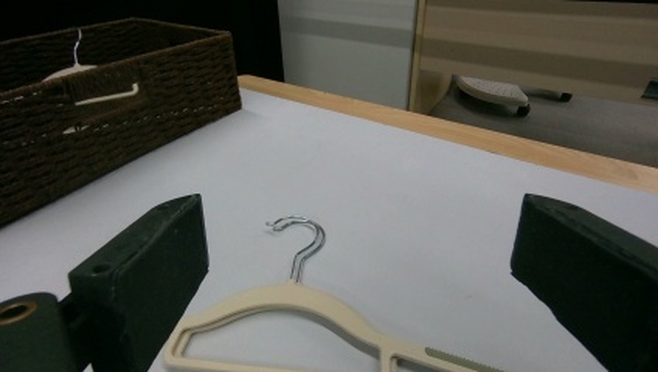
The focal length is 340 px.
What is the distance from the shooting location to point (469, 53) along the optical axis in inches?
52.25

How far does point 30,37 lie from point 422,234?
2.080ft

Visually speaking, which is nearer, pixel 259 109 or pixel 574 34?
pixel 259 109

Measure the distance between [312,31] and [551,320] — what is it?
5.385 feet

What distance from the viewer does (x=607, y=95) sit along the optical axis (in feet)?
3.746

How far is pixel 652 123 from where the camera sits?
5.271ft

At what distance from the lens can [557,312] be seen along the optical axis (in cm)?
7.8

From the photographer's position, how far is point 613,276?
64 millimetres

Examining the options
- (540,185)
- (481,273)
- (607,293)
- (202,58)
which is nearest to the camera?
(607,293)

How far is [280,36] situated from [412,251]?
5.314ft

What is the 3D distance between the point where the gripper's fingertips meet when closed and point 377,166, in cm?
30.1

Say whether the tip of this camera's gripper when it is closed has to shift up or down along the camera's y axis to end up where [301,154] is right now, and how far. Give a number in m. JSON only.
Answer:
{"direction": "up", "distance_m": 0.047}

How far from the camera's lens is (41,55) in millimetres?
524

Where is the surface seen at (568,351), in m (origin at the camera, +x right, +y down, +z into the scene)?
(0.161, 0.111, 0.225)

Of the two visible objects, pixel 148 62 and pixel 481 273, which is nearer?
pixel 481 273

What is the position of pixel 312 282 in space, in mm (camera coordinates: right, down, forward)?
(-13, 81, 279)

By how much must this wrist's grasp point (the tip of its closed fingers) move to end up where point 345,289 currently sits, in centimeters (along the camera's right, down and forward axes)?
(0.5, 7.7, 16.1)

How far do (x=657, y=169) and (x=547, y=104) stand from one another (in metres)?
1.669

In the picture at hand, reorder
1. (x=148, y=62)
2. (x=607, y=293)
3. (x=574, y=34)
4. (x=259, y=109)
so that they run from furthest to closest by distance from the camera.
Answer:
1. (x=574, y=34)
2. (x=259, y=109)
3. (x=148, y=62)
4. (x=607, y=293)

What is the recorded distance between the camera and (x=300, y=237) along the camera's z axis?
12.61 inches

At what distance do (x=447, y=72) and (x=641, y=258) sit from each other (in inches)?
59.39

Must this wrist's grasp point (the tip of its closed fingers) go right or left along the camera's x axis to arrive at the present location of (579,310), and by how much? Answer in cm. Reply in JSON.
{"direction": "right", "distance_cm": 4.5}

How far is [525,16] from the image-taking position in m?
1.156

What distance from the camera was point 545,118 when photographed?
5.559ft

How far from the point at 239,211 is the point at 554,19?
1276 millimetres

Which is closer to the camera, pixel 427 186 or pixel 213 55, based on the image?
pixel 427 186

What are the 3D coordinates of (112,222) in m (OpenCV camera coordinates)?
(-0.225, 0.038, 0.349)
